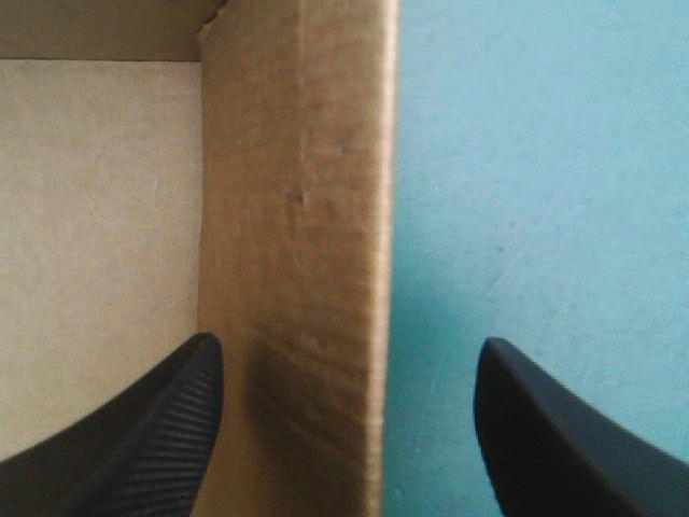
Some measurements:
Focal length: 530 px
- How far do I shift left or right to line up with the box near (185, 196)? Answer in meters. Just the number. Count right as positive.
= -0.056
- Forward distance along the tool axis, fingertips to the box near (185, 196)? Answer in meters. Just the number.
= 0.073
